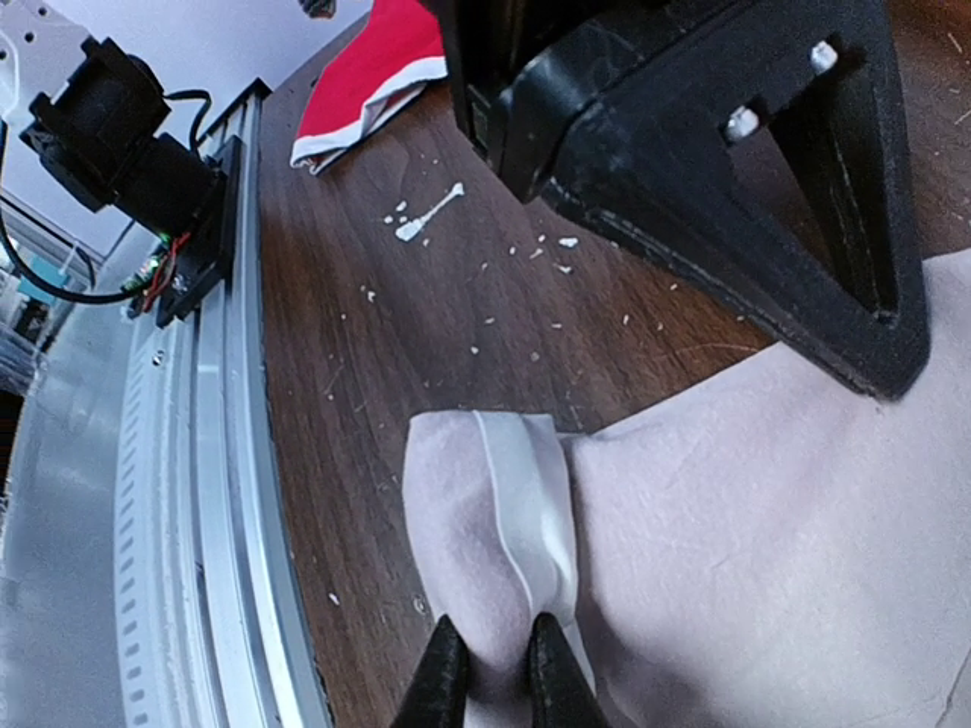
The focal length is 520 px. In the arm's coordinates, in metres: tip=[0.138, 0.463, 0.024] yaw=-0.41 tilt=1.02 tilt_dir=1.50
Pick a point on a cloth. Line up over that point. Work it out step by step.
Cloth: at (516, 531)
Spot straight below the gripper: (537, 635)
Offset right in the image ≈ 0.009 m (as if seen from straight overhead; perspective puts the point's pixel left of the landing spot)
Offset up in the image ≈ 0.019 m
Image right, in the arm's axes = (cos(yaw), sin(yaw)) = (cos(-0.41), sin(-0.41)) = (0.917, -0.399)
Image up, in the arm's axes = (-sin(yaw), cos(yaw)) = (0.399, 0.917)
Move = offset right · image right + offset up · image up = 0.009 · (0.917, -0.399) + 0.019 · (0.399, 0.917) = (0.016, 0.014) m
Goal = tip + move = (0.138, 0.463) + (0.016, 0.014) = (0.154, 0.477) m
Distance to move = √(0.016² + 0.014²) = 0.021 m
Lined up before moving (within 0.02 m)? 0.021 ≥ 0.02, so no
